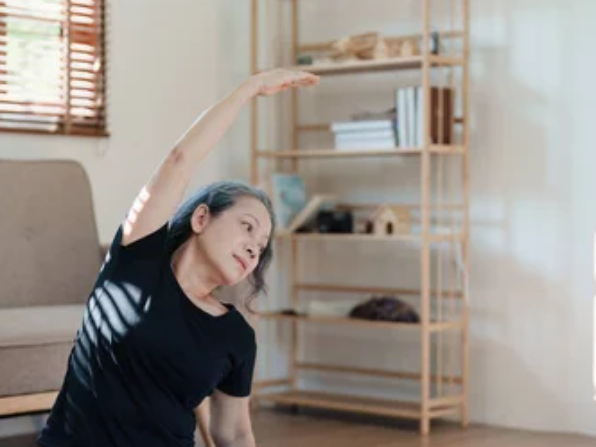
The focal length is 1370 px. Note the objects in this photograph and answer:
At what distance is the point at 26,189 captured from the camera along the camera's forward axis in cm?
453

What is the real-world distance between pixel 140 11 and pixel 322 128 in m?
0.83

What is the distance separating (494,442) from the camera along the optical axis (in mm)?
4552

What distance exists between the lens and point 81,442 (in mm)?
2665

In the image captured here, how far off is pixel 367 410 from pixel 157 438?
2.28 meters

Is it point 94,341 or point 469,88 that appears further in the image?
point 469,88

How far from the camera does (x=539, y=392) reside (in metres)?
4.85

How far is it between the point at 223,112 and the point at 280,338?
3.07m

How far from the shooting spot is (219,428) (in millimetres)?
2830

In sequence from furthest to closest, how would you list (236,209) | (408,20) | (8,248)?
(408,20) > (8,248) > (236,209)

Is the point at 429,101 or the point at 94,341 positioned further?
the point at 429,101

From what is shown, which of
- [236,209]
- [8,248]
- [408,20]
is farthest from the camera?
[408,20]

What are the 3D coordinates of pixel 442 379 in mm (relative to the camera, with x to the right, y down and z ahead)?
(541, 585, 5113)

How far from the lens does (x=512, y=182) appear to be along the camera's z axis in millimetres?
4934

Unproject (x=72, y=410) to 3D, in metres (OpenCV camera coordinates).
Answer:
(-0.44, 0.37, 2.69)

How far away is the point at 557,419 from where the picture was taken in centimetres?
480

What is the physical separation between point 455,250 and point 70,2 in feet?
5.53

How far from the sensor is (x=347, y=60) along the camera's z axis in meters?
5.08

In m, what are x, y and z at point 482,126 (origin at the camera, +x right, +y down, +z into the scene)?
(0.67, -0.35, 5.02)

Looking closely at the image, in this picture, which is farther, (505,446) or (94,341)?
(505,446)

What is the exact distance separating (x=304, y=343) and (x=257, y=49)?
121 centimetres

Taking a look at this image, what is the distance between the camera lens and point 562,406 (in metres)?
4.79

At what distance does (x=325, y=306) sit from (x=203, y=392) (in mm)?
2431
